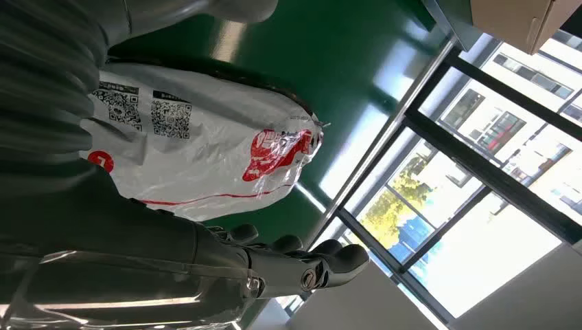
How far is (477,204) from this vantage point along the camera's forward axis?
105.22 inches

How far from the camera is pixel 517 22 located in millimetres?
469

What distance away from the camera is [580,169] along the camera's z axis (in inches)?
92.36

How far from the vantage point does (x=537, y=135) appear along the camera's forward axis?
252.0cm
